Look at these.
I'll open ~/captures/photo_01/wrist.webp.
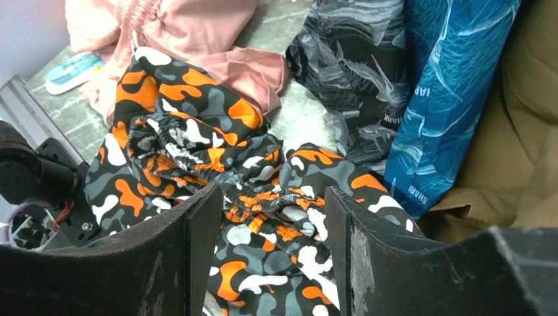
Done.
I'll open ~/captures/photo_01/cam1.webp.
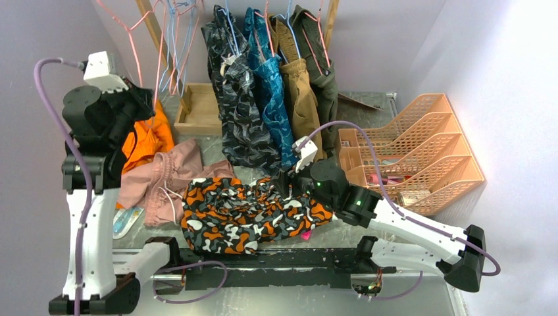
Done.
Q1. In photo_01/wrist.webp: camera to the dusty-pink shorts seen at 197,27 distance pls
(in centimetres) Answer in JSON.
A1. {"result_cm": 41.4}

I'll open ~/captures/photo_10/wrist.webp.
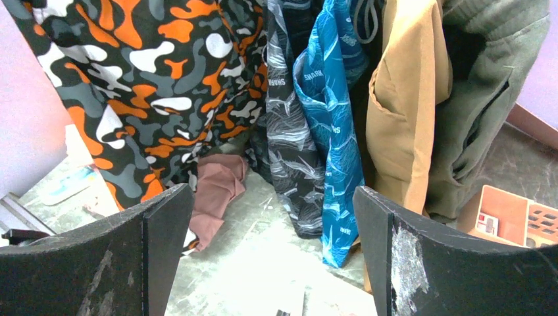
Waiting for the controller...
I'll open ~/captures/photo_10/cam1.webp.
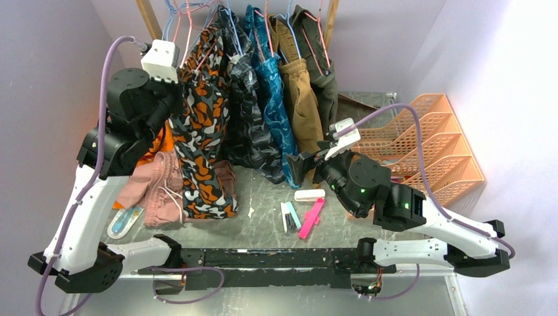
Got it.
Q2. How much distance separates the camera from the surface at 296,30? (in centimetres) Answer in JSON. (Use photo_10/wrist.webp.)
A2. {"result_cm": 33.5}

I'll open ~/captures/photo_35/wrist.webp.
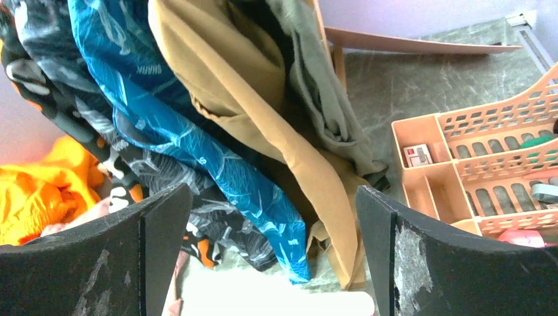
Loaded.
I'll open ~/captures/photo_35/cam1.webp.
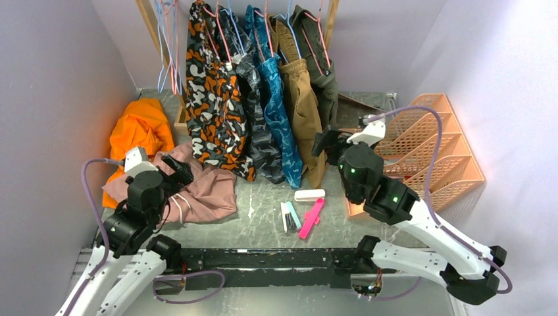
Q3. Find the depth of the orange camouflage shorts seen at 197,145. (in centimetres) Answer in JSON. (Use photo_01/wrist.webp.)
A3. {"result_cm": 30.6}

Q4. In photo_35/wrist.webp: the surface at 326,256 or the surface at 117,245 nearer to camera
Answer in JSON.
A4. {"result": "surface at 117,245"}

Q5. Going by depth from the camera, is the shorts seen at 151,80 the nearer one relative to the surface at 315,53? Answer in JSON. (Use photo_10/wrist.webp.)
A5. {"result": false}

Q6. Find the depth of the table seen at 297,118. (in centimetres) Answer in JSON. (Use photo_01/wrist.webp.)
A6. {"result_cm": 41.0}

